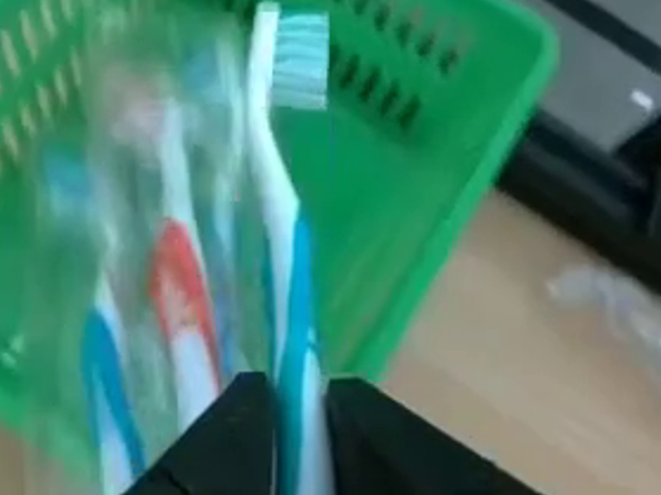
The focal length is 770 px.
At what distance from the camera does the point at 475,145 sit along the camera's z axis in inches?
7.49

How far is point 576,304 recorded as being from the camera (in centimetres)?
23.9

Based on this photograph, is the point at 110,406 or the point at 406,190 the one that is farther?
the point at 406,190

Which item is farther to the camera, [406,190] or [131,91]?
[406,190]

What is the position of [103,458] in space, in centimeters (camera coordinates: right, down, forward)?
(-3.7, 3.4, 11.8)

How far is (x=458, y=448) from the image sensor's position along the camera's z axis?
0.267ft

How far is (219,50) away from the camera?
0.680 ft

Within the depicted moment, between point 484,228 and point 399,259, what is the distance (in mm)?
71

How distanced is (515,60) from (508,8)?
13 mm

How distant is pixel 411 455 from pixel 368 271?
119 millimetres

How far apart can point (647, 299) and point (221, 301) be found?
6.21 inches

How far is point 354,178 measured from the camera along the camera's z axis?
0.230 metres

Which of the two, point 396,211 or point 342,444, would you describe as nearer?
point 342,444

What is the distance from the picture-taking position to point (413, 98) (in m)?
0.226

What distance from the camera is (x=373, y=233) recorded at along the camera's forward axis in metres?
0.220

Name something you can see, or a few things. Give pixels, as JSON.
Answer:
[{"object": "blue-and-white toothbrush", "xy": [283, 197]}]

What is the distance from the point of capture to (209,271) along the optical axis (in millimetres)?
141

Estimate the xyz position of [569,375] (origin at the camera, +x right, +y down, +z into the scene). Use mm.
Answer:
(67, 37, 230)
